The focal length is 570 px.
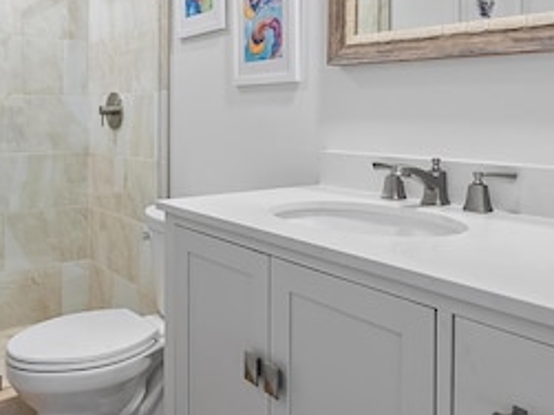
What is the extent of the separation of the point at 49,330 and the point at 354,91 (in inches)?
47.3

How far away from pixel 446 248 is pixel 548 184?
38cm

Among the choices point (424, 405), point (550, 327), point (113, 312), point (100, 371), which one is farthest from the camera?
point (113, 312)

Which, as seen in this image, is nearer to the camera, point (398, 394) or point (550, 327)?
point (550, 327)

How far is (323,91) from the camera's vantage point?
164 centimetres

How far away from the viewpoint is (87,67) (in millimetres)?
2491

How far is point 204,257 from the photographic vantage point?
1.21m

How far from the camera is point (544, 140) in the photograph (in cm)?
123

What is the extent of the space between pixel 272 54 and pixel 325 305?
1004 millimetres

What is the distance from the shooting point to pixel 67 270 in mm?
2625

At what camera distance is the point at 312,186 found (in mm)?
1665

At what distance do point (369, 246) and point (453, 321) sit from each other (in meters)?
0.19

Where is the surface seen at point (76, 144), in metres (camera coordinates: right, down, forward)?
(-0.95, -0.30, 2.53)

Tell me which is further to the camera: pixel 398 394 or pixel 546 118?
pixel 546 118

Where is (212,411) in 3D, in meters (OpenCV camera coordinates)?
(-0.15, 0.41, 1.24)

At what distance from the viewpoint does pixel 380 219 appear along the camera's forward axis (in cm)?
139

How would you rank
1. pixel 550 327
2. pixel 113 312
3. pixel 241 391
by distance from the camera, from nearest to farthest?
pixel 550 327
pixel 241 391
pixel 113 312

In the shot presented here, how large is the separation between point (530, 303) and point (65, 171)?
2.23 metres

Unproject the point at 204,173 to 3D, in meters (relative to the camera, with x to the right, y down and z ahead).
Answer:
(-0.29, -0.14, 2.13)

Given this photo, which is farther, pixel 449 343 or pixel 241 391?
pixel 241 391

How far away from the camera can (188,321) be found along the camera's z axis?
128 centimetres

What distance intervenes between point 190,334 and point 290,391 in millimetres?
309

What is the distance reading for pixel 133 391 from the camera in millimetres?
1902
